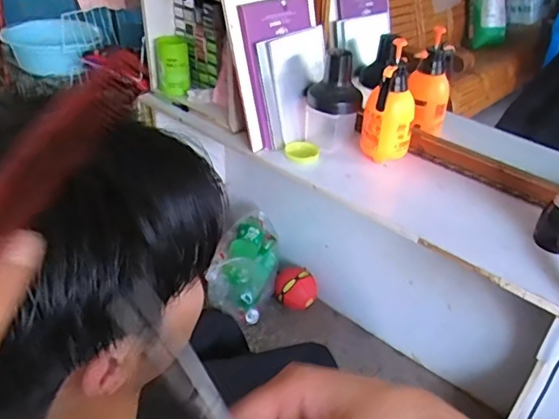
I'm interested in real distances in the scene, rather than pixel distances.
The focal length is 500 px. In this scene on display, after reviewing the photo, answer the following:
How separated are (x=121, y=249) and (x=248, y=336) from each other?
1.546m

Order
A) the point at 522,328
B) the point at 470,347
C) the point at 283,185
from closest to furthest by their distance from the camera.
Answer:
1. the point at 522,328
2. the point at 470,347
3. the point at 283,185

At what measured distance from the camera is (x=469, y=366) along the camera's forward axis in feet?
5.093

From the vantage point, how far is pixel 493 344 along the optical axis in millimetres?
1451

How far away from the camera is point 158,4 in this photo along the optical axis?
152.7 centimetres

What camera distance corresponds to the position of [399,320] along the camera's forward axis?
1.675 meters

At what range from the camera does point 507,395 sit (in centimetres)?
149.1

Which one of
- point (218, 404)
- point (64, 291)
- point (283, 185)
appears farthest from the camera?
point (283, 185)

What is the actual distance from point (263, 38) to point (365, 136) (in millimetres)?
359

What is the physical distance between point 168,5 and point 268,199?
0.723m

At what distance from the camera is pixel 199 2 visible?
1496 millimetres

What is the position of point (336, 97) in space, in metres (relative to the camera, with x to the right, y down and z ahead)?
(0.154, -0.295, 1.325)

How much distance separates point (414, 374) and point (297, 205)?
2.256 ft

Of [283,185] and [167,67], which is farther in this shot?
[283,185]

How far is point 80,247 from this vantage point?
0.273 metres

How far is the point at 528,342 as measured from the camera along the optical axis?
136.4 centimetres

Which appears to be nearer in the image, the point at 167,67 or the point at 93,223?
the point at 93,223

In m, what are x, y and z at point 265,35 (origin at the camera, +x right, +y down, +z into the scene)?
(-0.033, -0.441, 1.295)

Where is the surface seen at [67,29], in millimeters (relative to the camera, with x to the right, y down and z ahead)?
(-701, -599, 1763)

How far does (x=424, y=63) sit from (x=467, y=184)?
0.352m

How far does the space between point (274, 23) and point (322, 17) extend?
193 millimetres

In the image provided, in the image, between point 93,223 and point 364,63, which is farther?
point 364,63

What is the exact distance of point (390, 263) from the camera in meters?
1.598
